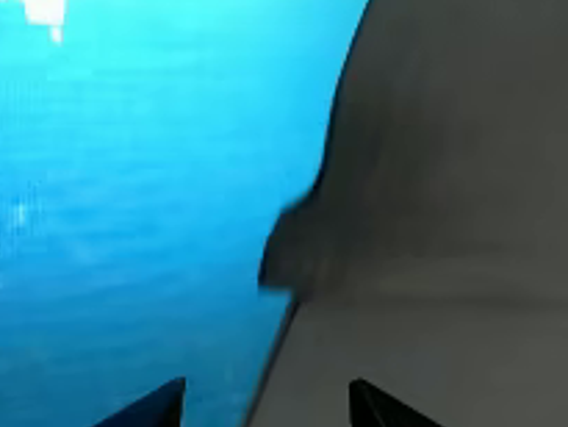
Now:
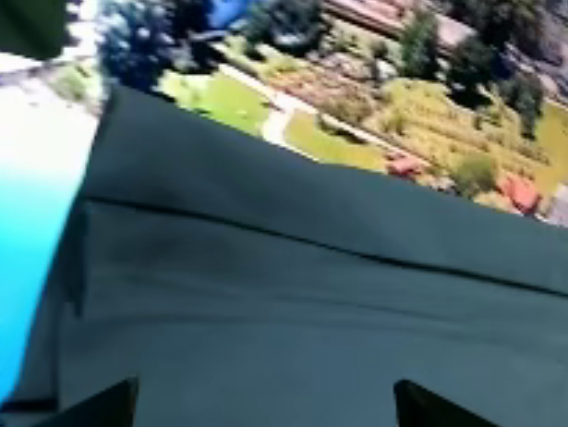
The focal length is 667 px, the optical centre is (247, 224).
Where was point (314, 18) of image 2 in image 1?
out of view
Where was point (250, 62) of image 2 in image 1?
out of view
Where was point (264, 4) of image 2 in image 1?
out of view
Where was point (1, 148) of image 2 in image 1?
out of view
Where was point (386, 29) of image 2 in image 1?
out of view
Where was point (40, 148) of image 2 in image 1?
out of view
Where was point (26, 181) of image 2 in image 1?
out of view
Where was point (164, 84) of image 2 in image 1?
out of view
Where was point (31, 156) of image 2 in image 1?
out of view
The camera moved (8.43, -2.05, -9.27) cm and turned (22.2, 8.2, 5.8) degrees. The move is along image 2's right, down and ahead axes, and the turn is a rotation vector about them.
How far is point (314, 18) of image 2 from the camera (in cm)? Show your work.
In image 1: out of view, so can't triangulate
Depth by eye ≈ 33.0 cm
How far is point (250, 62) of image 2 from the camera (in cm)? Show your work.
In image 1: out of view, so can't triangulate
Depth by eye ≈ 31.9 cm
